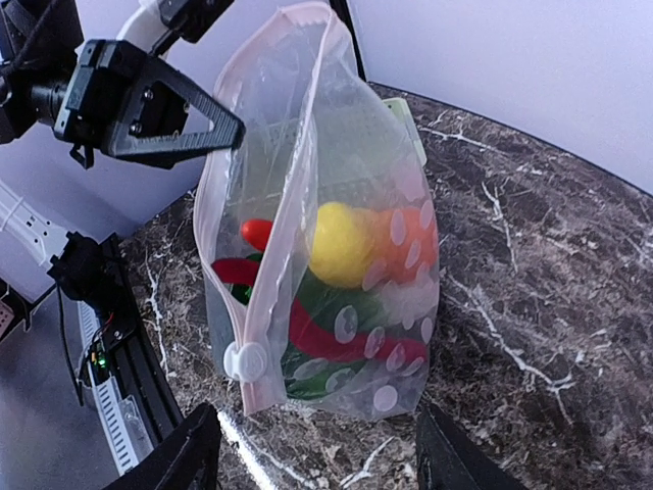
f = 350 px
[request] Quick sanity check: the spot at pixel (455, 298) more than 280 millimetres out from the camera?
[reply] Yes
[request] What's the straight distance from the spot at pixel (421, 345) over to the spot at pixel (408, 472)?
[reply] About 127 millimetres
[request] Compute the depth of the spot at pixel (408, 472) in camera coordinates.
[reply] About 279 millimetres
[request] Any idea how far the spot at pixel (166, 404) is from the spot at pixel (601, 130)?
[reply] About 770 millimetres
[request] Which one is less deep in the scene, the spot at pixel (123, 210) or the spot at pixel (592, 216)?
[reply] The spot at pixel (592, 216)
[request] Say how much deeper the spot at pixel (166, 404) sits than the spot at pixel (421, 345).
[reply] About 79 millimetres
